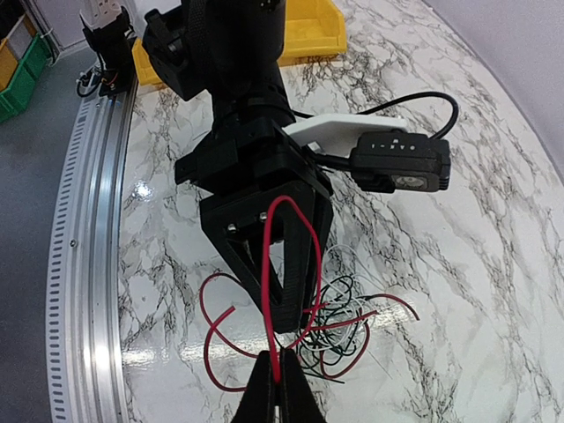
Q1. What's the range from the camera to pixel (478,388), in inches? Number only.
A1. 9.9

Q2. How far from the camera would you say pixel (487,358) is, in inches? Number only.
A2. 10.4

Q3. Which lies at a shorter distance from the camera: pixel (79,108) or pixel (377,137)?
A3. pixel (377,137)

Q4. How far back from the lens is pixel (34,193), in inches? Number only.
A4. 16.0

